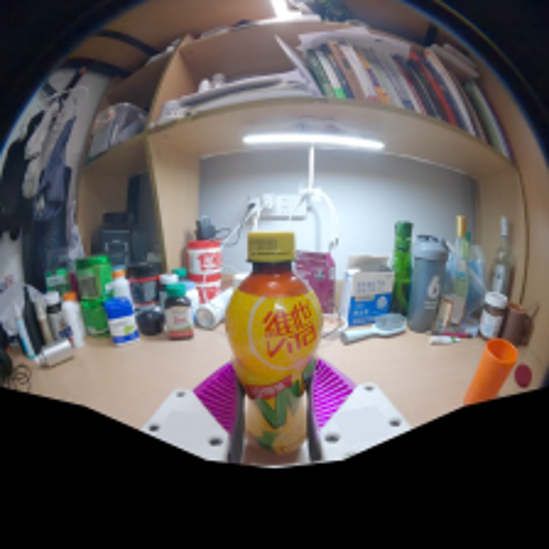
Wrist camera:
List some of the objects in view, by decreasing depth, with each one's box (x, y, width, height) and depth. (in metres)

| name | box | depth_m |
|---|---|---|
| green glass bottle | [390, 221, 22, 95] | 0.457 |
| blue and white box | [341, 255, 54, 71] | 0.448 |
| gray shaker bottle | [407, 235, 42, 98] | 0.366 |

